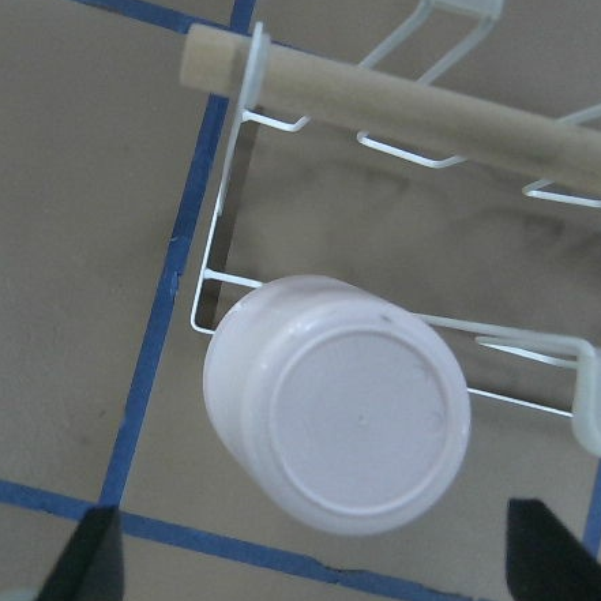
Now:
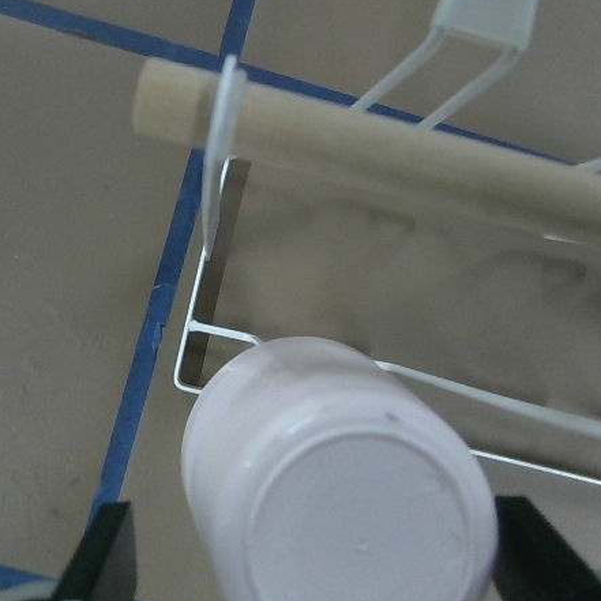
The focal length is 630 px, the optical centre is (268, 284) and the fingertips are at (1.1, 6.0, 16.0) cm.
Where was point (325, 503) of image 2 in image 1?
[332, 386]
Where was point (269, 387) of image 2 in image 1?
[282, 305]
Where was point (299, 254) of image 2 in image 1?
[302, 209]
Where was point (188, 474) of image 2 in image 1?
[211, 386]
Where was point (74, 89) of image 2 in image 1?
[97, 57]
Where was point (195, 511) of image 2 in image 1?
[217, 415]
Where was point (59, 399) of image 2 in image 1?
[86, 341]
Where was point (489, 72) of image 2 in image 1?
[469, 38]
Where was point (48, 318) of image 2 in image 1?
[75, 267]
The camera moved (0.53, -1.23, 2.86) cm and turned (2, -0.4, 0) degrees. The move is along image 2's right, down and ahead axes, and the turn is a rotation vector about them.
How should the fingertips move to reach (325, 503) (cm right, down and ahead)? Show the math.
In image 1: (332, 386)
Lens distortion: small
With the camera's turn undone = (332, 386) rotated by (-2, 0.4, 0) degrees = (337, 409)
Parallax in y = 409 − 503 = -94 px
Pixels from centre = 409 − 284 = 125 px
Depth = (focal length × move down − pixels from centre × move ahead) ÷ parallax = (630 × (-1.23) − 125 × 2.86) ÷ (-94) = (-774.9 − 357.5) ÷ (-94) = -1132.4 ÷ (-94) = 12.0 cm
Right of the camera = (x − centre x) × depth ÷ focal length = (325 − 268) × 12.0 ÷ 630 = 1.1 cm
Down from the camera = (y − centre y) × depth ÷ focal length = (503 − 284) × 12.0 ÷ 630 = 4.2 cm
From the fingertips = (right, down, depth) − fingertips = (1.1, 4.2, 12.0) − (1.1, 6.0, 16.0) = (0.0, -1.8, -4.0) cm
Between the fingers? no
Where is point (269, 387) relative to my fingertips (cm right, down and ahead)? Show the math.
In image 1: (282, 305)
Lens distortion: small
With the camera's turn undone = (282, 305) rotated by (-2, 0.4, 0) degrees = (286, 327)
Parallax in y = 327 − 387 = -60 px
Pixels from centre = 327 − 284 = 43 px
Depth = (focal length × move down − pixels from centre × move ahead) ÷ parallax = (630 × (-1.23) − 43 × 2.86) ÷ (-60) = (-774.9 − 122.98) ÷ (-60) = -897.88 ÷ (-60) = 15.0 cm
Right of the camera = (x − centre x) × depth ÷ focal length = (269 − 268) × 15.0 ÷ 630 = 0.0 cm
Down from the camera = (y − centre y) × depth ÷ focal length = (387 − 284) × 15.0 ÷ 630 = 2.5 cm
From the fingertips = (right, down, depth) − fingertips = (0.0, 2.5, 15.0) − (1.1, 6.0, 16.0) = (-1.1, -3.5, -1.0) cm
Between the fingers? no
